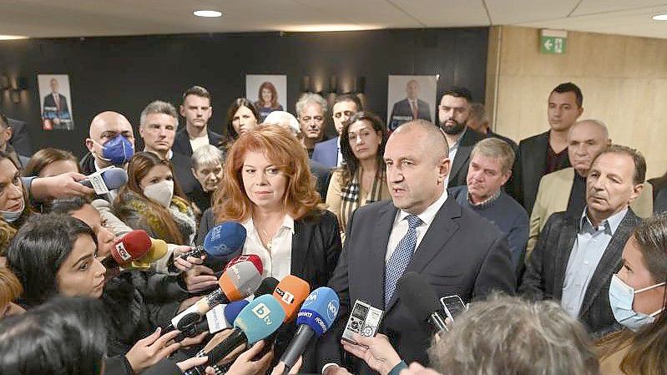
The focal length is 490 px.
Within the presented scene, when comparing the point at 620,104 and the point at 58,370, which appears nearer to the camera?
the point at 58,370

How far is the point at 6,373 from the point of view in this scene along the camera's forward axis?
3.00 ft

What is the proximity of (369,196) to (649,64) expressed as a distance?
5.93 m

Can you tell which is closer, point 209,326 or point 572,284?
point 209,326

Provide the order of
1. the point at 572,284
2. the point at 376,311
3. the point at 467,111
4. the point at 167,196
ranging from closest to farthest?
the point at 376,311, the point at 572,284, the point at 167,196, the point at 467,111

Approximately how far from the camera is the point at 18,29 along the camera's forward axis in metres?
6.75

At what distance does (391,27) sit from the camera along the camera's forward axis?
6.16 metres

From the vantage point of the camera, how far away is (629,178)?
2.41m

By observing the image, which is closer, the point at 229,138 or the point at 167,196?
the point at 167,196

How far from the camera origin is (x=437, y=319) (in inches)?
55.9

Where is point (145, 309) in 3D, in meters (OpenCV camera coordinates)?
(-0.78, 0.50, 2.04)

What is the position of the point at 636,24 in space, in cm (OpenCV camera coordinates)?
(328, -176, 535)

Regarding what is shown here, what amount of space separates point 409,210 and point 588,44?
18.2 feet

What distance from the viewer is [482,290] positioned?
5.85ft

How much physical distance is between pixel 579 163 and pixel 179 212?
2498 mm

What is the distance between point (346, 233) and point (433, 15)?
3422 millimetres

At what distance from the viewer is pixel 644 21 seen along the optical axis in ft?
16.6

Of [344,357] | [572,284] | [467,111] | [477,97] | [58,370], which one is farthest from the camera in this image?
[477,97]

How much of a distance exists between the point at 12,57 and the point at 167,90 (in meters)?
3.15

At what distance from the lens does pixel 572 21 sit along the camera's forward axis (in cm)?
511

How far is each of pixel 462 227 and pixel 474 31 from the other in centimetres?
451

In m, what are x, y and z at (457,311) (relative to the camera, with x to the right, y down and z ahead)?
(0.36, 0.36, 1.44)

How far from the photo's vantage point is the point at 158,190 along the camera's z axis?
9.24 ft
